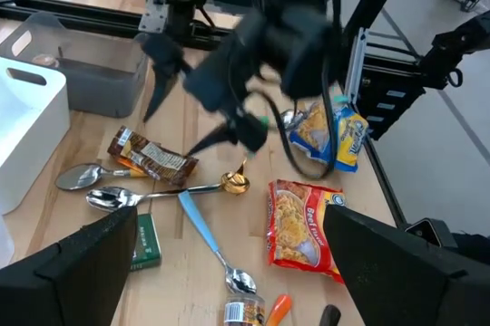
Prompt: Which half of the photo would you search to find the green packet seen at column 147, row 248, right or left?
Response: left

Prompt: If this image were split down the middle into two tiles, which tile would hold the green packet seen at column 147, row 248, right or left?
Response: left

